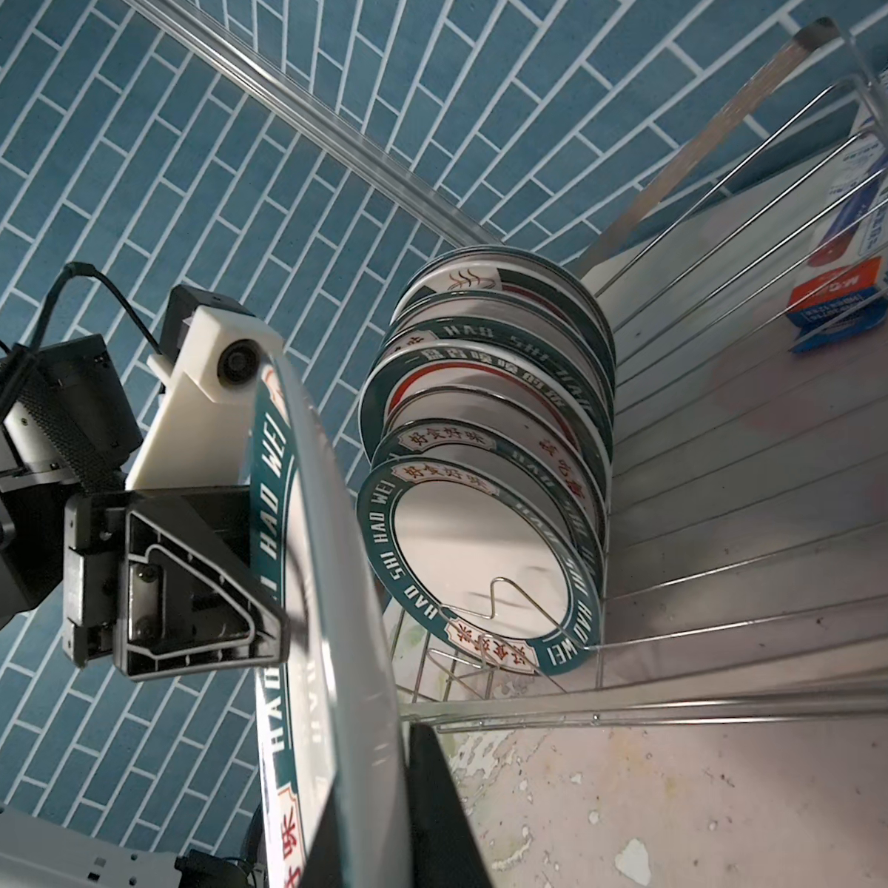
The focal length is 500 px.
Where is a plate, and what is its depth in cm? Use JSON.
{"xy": [470, 559], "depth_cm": 34.8}
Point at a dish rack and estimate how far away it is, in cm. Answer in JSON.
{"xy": [844, 565], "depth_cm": 23.3}
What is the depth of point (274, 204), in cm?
70.3
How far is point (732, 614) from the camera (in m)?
0.270
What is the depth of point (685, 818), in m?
0.242
